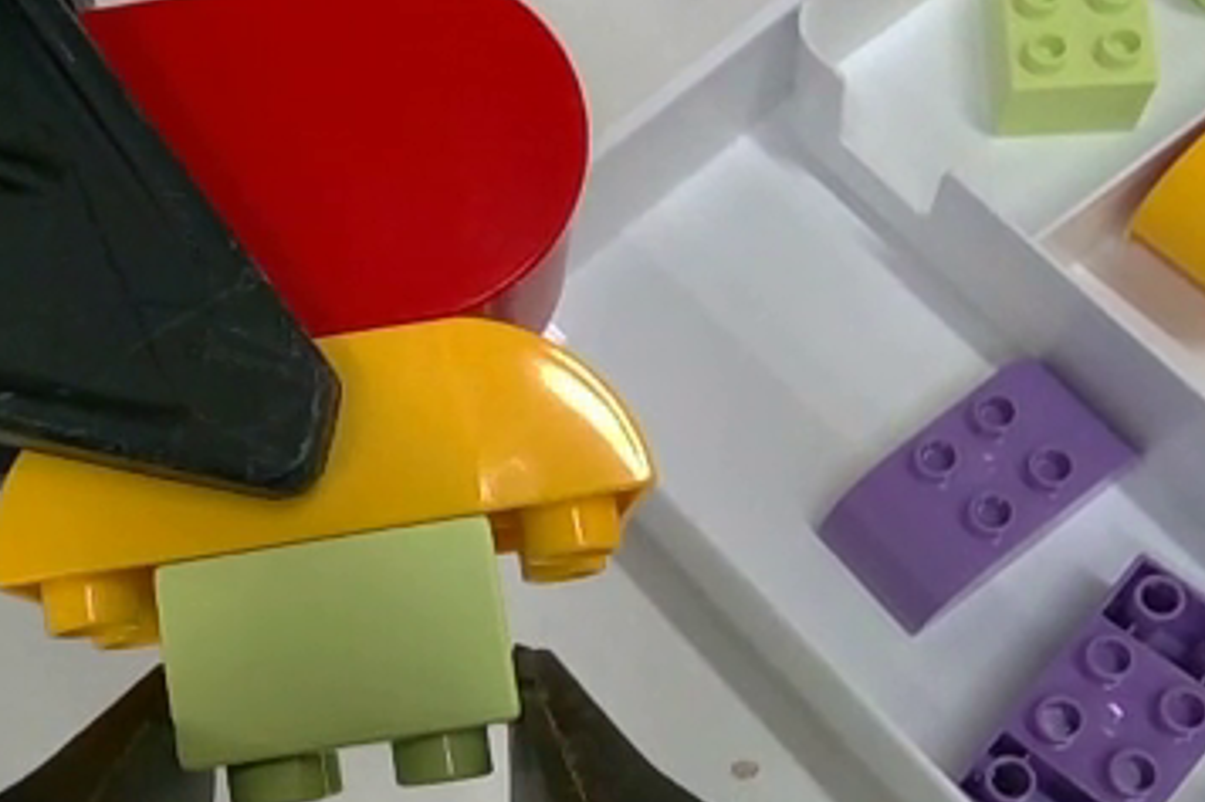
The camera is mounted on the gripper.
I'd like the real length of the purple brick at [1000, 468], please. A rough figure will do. 6cm
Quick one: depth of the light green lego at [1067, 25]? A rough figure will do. 31cm
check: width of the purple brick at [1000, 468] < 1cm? No
